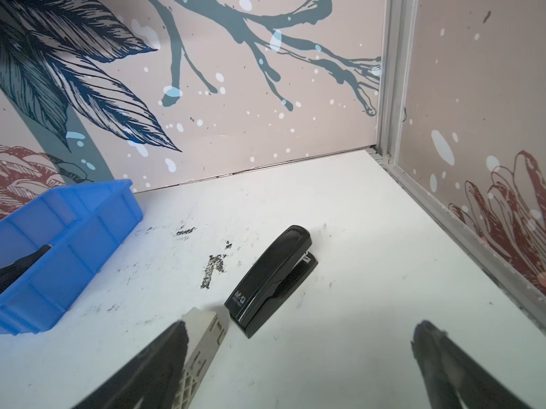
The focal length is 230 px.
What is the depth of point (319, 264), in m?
0.26
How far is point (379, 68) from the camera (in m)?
0.45
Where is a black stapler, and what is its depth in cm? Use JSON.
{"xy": [273, 279], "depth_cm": 20.9}
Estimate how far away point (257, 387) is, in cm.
17.8
